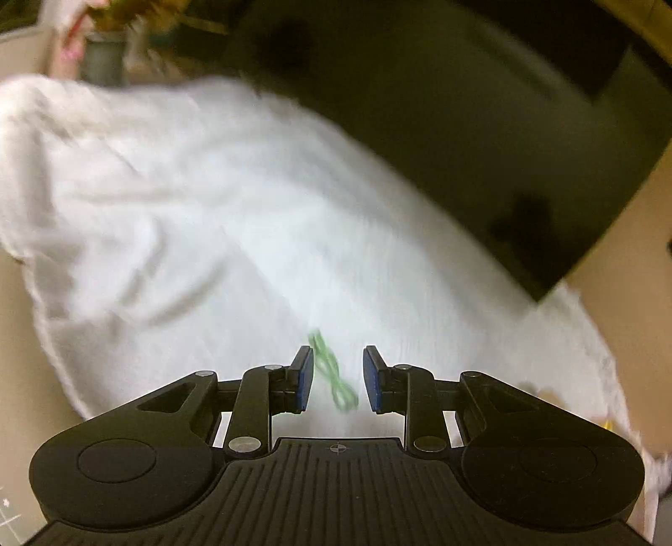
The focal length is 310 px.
Input: Which is the far one, pixel column 144, row 342 or pixel column 236, row 350?
Output: pixel column 236, row 350
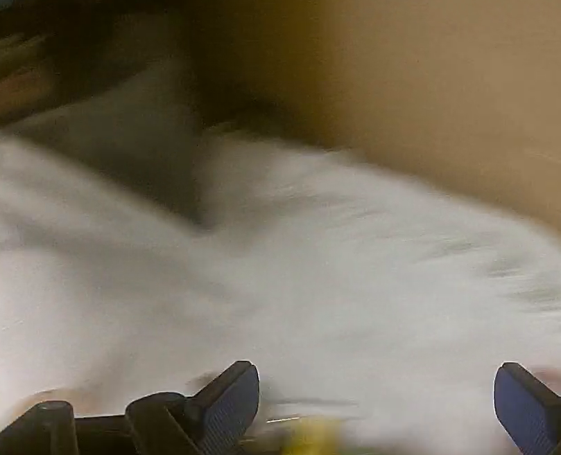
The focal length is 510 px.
Input: Which is the far one, pixel column 265, row 329 or pixel column 331, row 409?
Output: pixel column 265, row 329
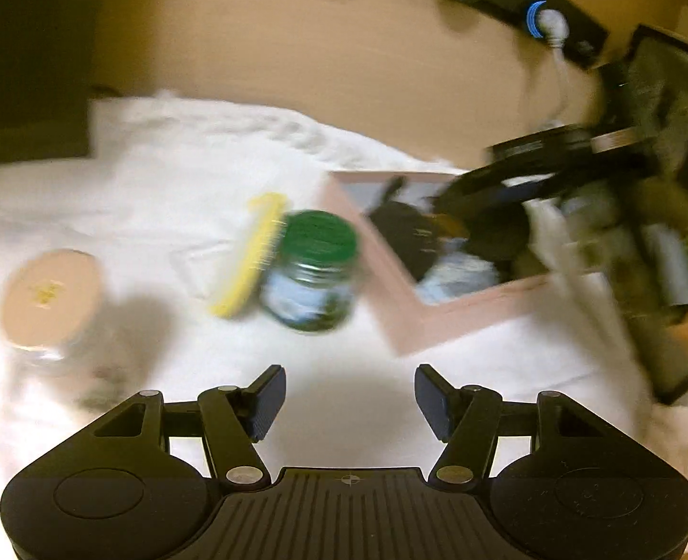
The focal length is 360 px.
Input: Which is the far one, pixel column 475, row 110 or pixel column 280, row 324?
Output: pixel column 475, row 110
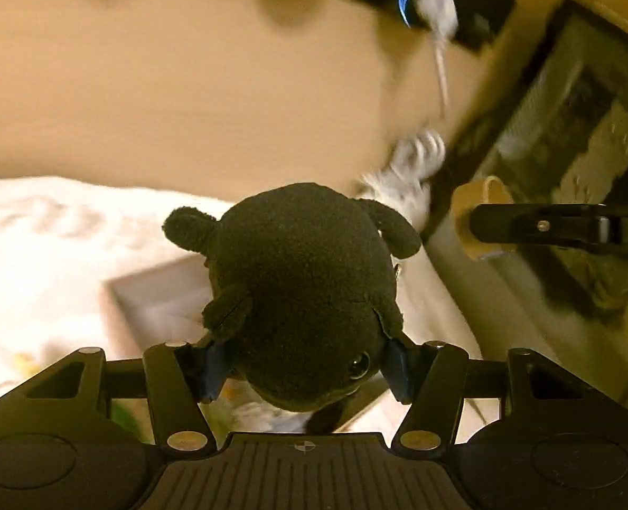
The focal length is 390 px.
Input: Which is the far one, pixel column 416, row 431 or pixel column 199, row 32?
Output: pixel column 199, row 32
